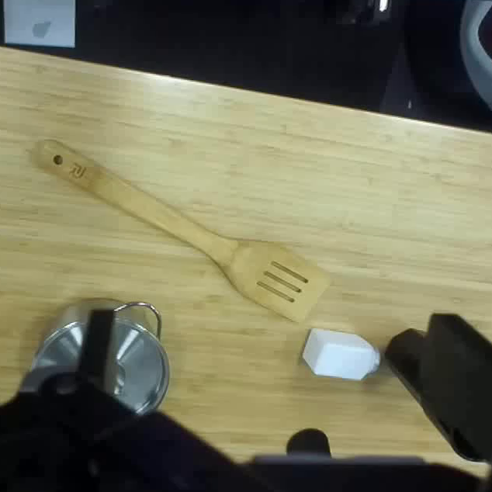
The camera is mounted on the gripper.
If the image is split into two equal columns numbered 0 and 1 from the left, which holds the white block at (339,354), column 1 or column 0?

column 1

Is the white block at (339,354)'s pixel x-coordinate less than half the image width?

no

In photo terms, if a rope tied to the metal pot at (135,342) is pulled leftwards, does the metal pot at (135,342) move toward the centre or away from the centre?

away from the centre

